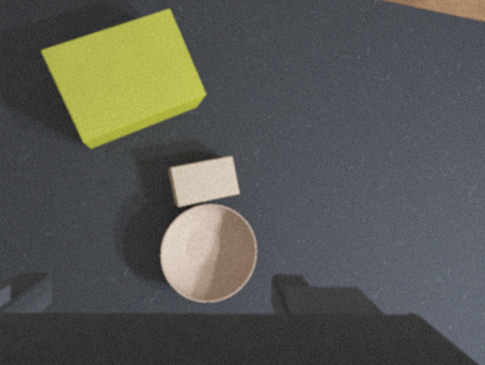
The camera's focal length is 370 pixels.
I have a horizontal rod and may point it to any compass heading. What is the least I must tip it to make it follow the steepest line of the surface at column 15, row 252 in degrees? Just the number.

0

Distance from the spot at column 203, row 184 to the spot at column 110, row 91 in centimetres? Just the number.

16.1

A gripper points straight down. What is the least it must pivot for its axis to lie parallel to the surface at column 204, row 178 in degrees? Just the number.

90

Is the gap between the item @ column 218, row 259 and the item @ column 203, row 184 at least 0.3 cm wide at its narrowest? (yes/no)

Yes.

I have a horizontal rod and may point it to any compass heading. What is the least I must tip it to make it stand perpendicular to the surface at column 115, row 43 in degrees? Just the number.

90

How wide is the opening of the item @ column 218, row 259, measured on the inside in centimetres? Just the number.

12.5

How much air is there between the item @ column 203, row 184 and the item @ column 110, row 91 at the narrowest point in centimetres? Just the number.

6.5

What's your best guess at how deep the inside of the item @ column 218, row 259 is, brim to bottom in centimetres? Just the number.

4.5

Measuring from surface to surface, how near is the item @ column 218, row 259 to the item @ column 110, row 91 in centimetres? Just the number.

12.4

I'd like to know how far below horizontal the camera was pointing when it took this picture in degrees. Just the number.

74

